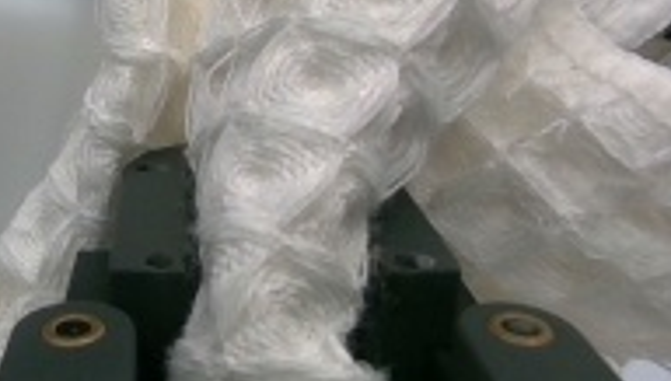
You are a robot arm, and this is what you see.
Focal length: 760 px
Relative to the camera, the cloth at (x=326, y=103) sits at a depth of 3 inches.
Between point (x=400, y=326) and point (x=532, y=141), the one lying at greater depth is point (x=532, y=141).
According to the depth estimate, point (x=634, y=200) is 4 inches from the camera.
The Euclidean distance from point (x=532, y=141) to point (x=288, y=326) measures 2 inches.
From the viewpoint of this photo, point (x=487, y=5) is 4 inches away.
